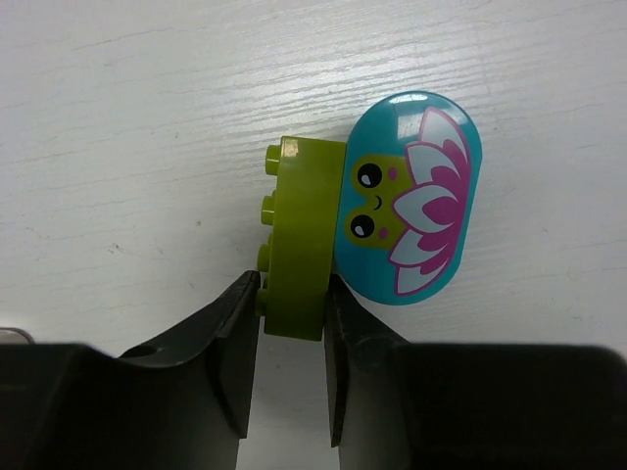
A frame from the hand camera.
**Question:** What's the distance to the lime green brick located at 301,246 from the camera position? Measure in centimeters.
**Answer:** 11.8

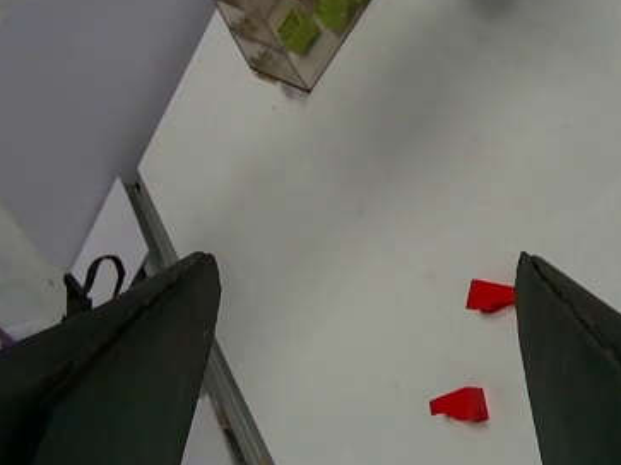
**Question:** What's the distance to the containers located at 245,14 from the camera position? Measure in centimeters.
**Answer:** 68.3

